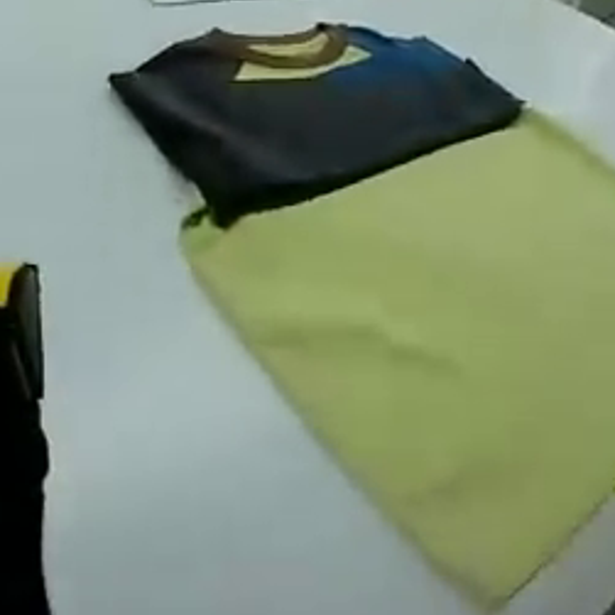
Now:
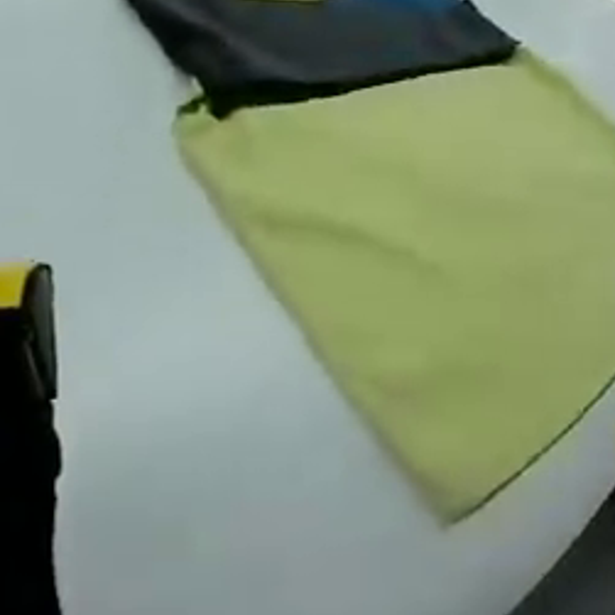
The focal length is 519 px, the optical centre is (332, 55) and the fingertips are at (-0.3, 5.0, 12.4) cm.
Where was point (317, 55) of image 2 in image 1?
[319, 143]
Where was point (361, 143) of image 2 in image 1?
[371, 236]
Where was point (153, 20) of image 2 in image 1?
[146, 118]
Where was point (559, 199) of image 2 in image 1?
[576, 270]
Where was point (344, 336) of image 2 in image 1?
[368, 449]
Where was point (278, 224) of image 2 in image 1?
[293, 340]
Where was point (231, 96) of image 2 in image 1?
[235, 204]
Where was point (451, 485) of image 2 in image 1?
[486, 580]
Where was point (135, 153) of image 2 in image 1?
[137, 258]
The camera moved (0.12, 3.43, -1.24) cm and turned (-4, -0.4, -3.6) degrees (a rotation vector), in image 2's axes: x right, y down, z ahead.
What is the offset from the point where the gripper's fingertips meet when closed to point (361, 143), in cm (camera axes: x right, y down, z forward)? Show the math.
In image 1: (371, 236)
Lens distortion: too large to triangulate
Estimated depth ≈ 29.7 cm
Right of the camera = (x - centre x) × depth / focal length = (361 - 332) × 29.7 / 519 = 1.7 cm
Down from the camera = (y - centre y) × depth / focal length = (143 - 55) × 29.7 / 519 = 5.0 cm
Offset = (right, down, depth) - fingertips = (1.7, 5.0, 29.7) - (-0.3, 5.0, 12.4) = (2.0, 0.0, 17.3) cm
Would closing now pinch that exact spot? no
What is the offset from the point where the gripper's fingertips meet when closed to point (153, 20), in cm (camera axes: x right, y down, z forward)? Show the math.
In image 1: (146, 118)
Lens distortion: too large to triangulate
Estimated depth ≈ 33.9 cm
Right of the camera ≈ -12.2 cm
Down from the camera ≈ -2.4 cm
Offset = (right, down, depth) - fingertips = (-12.2, -2.4, 33.9) - (-0.3, 5.0, 12.4) = (-11.9, -7.4, 21.5) cm
Would closing now pinch that exact spot? no
